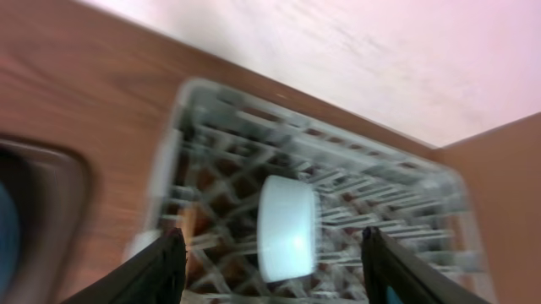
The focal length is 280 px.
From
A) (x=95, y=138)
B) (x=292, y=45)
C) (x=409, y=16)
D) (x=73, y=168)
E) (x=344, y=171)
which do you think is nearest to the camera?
(x=73, y=168)

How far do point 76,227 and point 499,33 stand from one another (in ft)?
1.878

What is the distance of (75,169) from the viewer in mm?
296

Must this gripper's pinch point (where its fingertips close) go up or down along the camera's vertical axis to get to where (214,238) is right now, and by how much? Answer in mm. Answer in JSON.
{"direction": "down", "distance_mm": 73}

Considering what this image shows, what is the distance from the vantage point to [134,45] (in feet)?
1.260

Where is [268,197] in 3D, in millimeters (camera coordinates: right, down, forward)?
(1, 48, 281)

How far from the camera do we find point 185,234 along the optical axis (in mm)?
311

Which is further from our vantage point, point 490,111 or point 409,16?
point 490,111

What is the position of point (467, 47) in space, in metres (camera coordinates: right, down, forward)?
(0.289, -0.149, 0.394)

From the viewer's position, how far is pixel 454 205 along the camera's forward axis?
46.2 cm

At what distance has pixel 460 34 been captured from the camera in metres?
0.376

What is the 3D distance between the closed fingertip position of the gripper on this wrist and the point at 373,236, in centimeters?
3.5

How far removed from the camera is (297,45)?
0.415 metres

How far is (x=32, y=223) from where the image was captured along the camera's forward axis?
265mm

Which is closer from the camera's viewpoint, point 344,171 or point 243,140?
point 243,140

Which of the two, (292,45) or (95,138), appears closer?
(95,138)

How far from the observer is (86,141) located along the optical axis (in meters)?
0.314

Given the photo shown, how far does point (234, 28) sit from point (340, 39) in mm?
155

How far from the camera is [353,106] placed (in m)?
0.542

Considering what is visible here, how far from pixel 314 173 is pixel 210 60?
246 millimetres

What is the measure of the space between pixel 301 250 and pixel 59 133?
293 mm

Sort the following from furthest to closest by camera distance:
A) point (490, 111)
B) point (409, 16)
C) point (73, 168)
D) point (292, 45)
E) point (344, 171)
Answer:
point (490, 111) → point (344, 171) → point (292, 45) → point (409, 16) → point (73, 168)

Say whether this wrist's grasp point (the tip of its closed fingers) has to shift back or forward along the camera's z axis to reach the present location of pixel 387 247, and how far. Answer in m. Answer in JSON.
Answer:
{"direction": "back", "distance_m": 0.018}

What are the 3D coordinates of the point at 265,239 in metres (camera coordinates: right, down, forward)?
(-0.003, 0.086, 0.265)

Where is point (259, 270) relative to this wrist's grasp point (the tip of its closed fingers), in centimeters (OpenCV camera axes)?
(-1.0, 11.5, 24.7)

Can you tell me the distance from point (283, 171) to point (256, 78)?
173 millimetres

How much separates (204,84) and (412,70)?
34.1 centimetres
